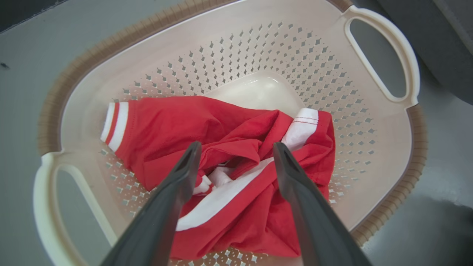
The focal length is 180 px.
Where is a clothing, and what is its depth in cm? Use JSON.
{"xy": [166, 125], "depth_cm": 18.3}
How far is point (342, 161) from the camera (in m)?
0.218
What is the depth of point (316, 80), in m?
0.242
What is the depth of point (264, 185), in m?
0.145
